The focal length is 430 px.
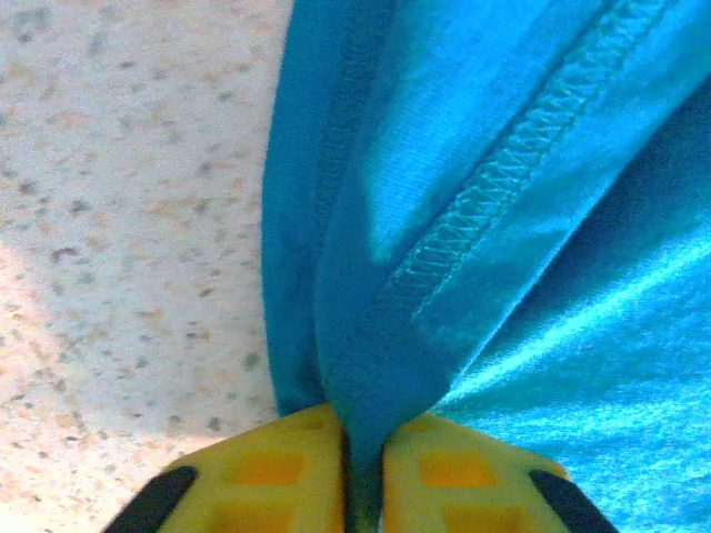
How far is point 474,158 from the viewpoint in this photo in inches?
2.84

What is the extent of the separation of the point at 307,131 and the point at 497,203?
0.114ft

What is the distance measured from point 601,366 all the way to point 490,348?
25 millimetres

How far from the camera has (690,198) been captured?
0.077m

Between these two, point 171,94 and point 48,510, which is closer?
point 171,94

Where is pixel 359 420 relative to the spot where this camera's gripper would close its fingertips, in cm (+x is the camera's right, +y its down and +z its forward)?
(-0.1, -0.8, -1.9)

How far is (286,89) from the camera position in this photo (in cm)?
7.2

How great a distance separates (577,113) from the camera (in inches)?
2.77

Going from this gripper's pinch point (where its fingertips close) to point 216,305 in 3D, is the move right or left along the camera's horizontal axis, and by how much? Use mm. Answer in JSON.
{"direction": "left", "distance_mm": 29}

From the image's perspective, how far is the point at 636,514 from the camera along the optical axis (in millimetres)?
102

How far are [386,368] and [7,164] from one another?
78 mm

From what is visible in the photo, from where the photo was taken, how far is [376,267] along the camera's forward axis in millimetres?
76

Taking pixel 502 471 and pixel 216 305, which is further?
pixel 216 305

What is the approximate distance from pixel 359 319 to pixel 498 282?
1.02 inches

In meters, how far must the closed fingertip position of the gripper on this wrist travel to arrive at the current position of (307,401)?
0.014

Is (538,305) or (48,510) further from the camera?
(48,510)

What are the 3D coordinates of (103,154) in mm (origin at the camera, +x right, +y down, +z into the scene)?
(-45, -20, 77)

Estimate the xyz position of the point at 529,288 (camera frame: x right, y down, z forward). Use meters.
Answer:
(0.033, 0.004, 0.081)

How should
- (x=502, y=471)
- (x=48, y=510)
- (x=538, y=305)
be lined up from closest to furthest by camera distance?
(x=502, y=471), (x=538, y=305), (x=48, y=510)

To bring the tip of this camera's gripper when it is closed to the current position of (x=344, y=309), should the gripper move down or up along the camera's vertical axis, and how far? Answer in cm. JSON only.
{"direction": "up", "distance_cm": 2.6}

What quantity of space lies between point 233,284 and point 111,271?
0.95 inches

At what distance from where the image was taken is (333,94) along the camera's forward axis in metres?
0.073

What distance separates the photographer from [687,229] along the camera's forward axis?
7.8 centimetres

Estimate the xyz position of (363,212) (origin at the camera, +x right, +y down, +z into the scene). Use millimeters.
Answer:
(1, -9, 74)

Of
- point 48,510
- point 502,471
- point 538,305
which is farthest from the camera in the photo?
point 48,510

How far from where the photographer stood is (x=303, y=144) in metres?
0.075
